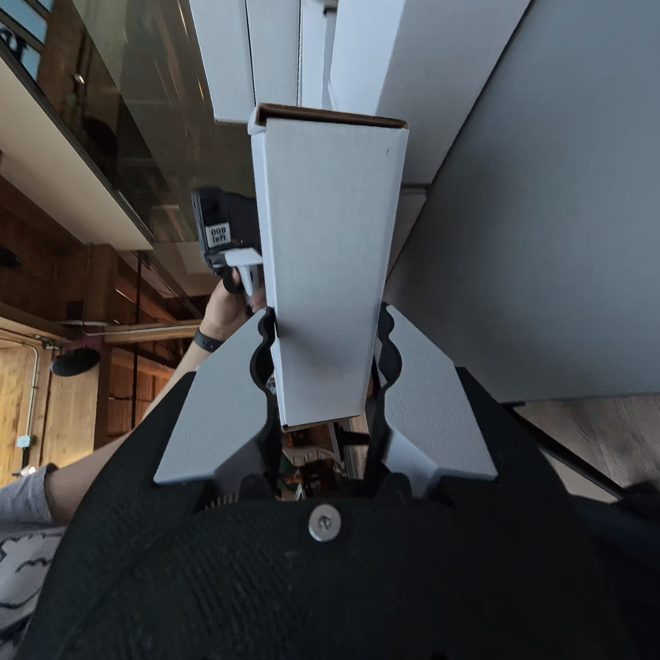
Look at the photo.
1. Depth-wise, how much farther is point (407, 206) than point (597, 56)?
~98 millimetres.
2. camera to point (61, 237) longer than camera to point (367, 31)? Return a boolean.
True
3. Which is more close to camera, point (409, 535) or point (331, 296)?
Point (409, 535).
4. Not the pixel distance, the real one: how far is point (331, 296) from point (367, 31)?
~126 millimetres.
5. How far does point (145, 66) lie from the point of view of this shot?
~1982 millimetres.
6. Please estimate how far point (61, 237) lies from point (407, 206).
~4657 millimetres.
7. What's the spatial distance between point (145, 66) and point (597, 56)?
~2965 millimetres.
